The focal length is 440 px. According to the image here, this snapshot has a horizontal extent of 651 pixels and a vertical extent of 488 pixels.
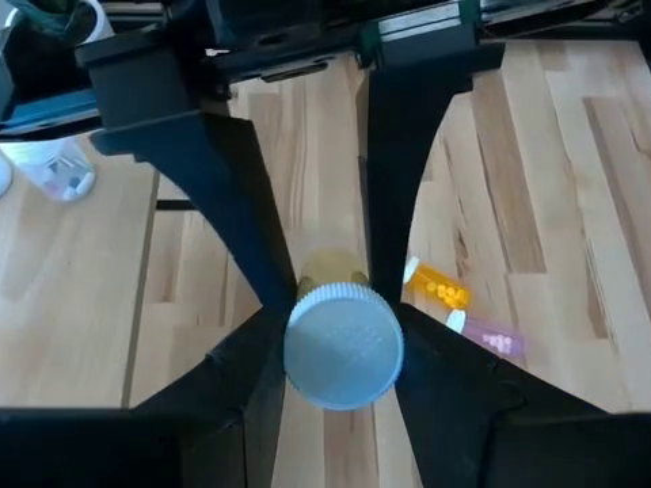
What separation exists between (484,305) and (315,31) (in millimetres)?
360

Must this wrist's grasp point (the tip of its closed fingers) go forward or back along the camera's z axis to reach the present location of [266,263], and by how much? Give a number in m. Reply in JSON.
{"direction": "forward", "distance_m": 0.023}

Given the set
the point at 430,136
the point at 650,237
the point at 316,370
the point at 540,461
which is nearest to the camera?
the point at 540,461

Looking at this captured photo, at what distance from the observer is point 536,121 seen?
50.4cm

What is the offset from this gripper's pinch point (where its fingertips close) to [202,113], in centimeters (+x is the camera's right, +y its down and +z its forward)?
(-3.8, -5.5, 0.5)

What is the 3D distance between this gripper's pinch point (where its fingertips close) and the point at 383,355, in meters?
0.018

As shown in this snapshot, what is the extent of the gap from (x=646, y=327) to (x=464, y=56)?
424mm

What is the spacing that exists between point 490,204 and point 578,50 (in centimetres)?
25.8

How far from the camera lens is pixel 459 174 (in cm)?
47.1

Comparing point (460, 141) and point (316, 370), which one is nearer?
point (316, 370)

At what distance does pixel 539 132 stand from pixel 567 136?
3.2 cm

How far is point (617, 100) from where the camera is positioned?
1.716ft

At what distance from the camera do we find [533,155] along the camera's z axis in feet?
1.597

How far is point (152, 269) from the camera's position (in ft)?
1.348

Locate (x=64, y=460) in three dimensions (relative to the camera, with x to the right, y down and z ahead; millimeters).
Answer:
(-21, 17, 34)

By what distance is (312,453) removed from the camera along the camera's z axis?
1.175 ft

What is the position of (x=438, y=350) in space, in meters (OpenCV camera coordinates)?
(0.020, 0.019, 0.078)

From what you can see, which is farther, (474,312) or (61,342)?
(474,312)

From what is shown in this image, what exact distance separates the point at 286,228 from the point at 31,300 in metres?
0.238

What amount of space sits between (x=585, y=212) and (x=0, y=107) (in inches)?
19.53

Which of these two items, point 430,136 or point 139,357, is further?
point 139,357

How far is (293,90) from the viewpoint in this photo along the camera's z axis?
504 millimetres

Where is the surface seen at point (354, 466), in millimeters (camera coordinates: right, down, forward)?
(23, 182, 357)

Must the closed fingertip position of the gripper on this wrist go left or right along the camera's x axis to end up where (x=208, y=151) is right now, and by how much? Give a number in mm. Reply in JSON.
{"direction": "left", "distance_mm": 37}

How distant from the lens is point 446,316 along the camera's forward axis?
1.342 ft

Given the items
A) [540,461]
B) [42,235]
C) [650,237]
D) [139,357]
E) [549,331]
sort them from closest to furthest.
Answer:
1. [540,461]
2. [42,235]
3. [139,357]
4. [549,331]
5. [650,237]

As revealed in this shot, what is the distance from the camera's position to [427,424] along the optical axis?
0.081 meters
